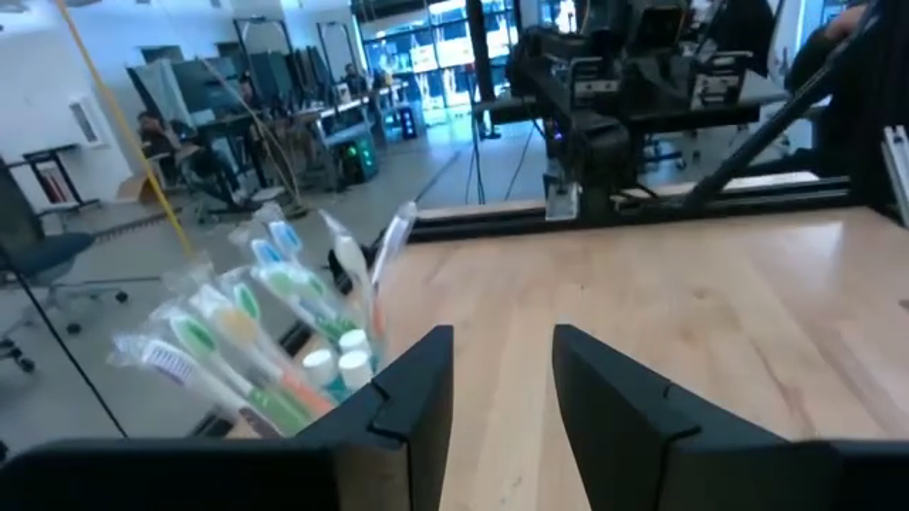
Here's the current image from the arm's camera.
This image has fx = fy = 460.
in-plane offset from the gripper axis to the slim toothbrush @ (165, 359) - 17.5 cm left and 8.5 cm down
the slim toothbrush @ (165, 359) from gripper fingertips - 23.1 cm
